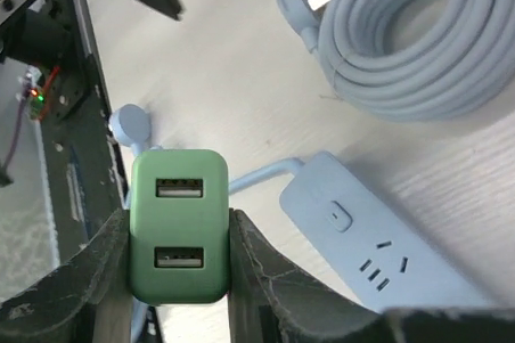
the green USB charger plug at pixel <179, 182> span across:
25 millimeters
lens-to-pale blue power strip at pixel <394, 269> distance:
240 millimeters
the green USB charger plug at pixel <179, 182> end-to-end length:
39 millimeters
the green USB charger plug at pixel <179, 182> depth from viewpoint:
130 millimeters
